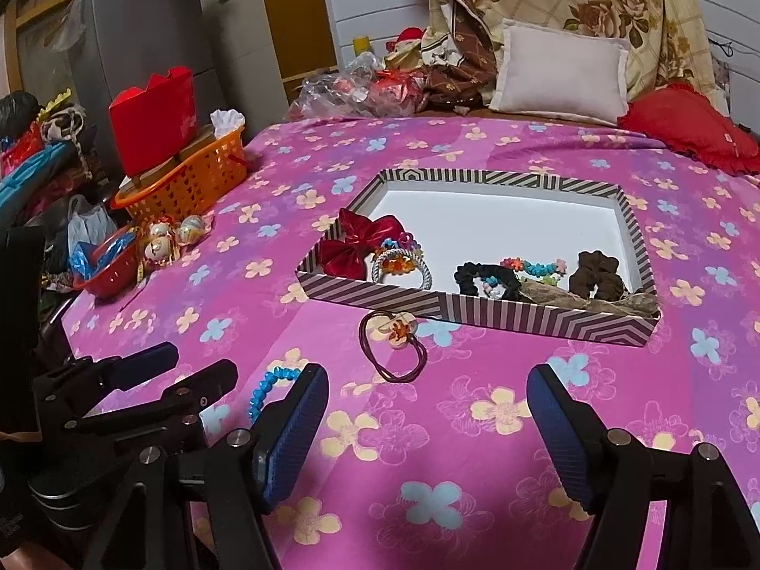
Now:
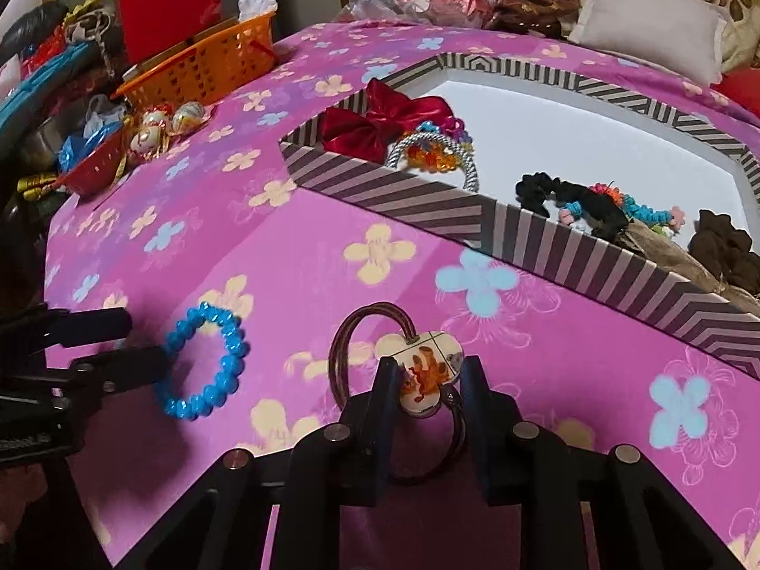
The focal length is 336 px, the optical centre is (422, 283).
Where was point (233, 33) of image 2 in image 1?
[213, 149]
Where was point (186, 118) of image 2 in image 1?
[192, 230]
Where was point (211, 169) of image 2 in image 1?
[233, 276]
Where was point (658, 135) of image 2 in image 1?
[551, 198]
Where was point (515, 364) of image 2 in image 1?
[465, 367]
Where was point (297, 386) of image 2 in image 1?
[351, 400]
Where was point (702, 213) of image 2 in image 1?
[580, 254]
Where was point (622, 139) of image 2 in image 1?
[525, 212]
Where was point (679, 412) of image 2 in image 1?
[566, 374]
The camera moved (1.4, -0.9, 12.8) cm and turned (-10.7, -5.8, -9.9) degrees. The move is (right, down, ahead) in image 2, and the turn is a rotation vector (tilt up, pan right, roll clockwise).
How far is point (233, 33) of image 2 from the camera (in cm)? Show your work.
Match in image 1: (213, 149)
Lens distortion: too large to triangulate
Depth ~ 37.8 cm
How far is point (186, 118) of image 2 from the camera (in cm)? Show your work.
Match in image 1: (192, 230)
Lens distortion: too large to triangulate
Depth ~ 32.3 cm
